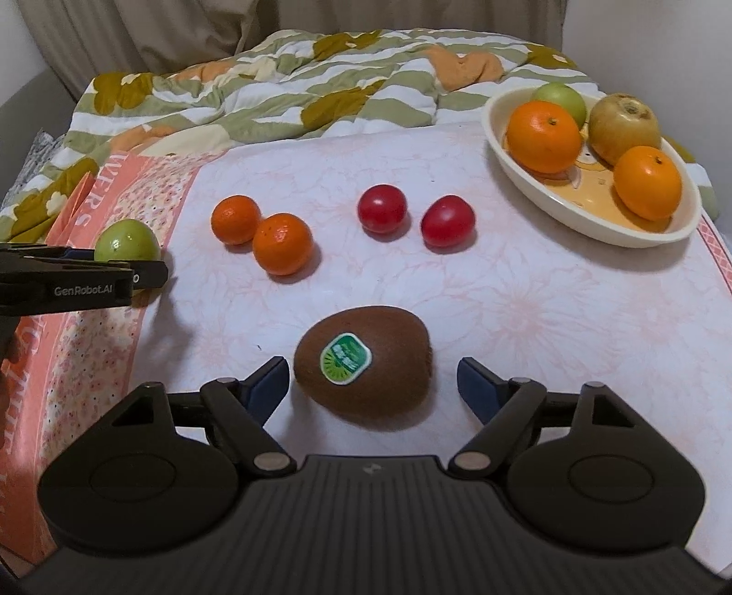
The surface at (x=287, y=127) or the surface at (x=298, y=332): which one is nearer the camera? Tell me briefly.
That would be the surface at (x=298, y=332).

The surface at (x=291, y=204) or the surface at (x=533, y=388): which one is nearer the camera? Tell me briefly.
That would be the surface at (x=533, y=388).

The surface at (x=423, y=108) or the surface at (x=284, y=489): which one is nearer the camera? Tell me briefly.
That would be the surface at (x=284, y=489).

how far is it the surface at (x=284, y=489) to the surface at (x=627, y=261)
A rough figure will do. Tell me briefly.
Somewhere around 24 cm.

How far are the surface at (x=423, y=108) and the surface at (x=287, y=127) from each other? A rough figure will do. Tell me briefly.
Close to 27 cm.

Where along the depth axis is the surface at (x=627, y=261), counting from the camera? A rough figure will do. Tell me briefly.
Maybe 19 cm.

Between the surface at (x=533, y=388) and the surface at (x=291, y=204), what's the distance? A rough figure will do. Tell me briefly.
Estimated: 21 cm.

